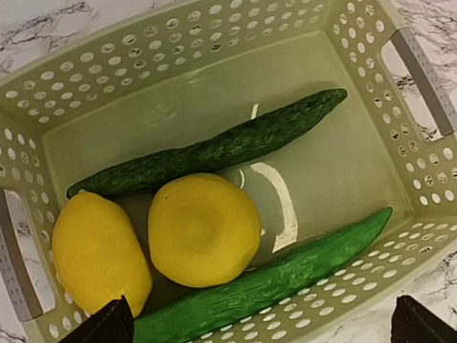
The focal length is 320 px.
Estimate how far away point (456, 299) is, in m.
0.245
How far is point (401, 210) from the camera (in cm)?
25.2
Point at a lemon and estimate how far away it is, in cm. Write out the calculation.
Position in the image: (205, 225)
Edges: (204, 174), (204, 286)
Size in pixels = 286 − 174 = 112 px
Physical size ≈ 6.9 cm
Distance from the camera = focal length × physical size / size in pixels = 320 × 6.9 / 112 = 19.7 cm
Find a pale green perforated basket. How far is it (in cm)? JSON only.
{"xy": [185, 70], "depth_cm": 25.1}
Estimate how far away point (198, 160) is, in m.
0.216
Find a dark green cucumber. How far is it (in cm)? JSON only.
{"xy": [210, 309], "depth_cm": 19.2}
